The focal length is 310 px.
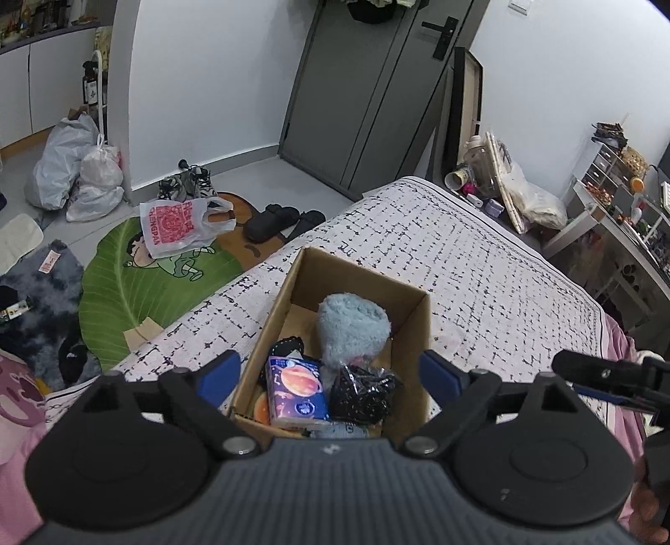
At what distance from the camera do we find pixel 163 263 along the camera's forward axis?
941 mm

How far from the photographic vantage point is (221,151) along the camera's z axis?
1.362m

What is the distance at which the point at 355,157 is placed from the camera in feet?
4.833

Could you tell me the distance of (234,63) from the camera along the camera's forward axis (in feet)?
3.454

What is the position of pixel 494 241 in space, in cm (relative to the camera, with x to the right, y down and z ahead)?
(40.5, -9.5, 70.0)

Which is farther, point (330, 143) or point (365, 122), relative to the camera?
point (330, 143)

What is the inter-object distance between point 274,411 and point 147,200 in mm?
1214

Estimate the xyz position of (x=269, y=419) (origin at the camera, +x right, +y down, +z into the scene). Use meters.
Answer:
(-0.056, 0.127, 0.259)

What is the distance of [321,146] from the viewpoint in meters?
1.551

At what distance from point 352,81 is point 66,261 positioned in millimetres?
1430

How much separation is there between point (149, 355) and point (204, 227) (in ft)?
2.669

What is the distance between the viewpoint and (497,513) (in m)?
0.037

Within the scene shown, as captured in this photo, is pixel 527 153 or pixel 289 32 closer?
pixel 527 153

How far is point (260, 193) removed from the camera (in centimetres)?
140.6

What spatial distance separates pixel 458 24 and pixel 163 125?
49.66 inches

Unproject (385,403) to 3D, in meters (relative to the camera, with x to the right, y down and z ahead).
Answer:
(0.052, 0.120, 0.283)

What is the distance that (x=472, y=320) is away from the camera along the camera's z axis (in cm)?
46.9

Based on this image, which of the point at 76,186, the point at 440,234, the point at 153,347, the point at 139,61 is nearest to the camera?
the point at 153,347

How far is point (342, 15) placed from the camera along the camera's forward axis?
109.3 centimetres

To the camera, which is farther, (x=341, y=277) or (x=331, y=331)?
(x=341, y=277)

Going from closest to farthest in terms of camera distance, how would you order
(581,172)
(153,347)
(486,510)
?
(486,510) < (153,347) < (581,172)

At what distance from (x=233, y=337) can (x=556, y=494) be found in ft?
1.109

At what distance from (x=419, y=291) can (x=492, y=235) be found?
499mm
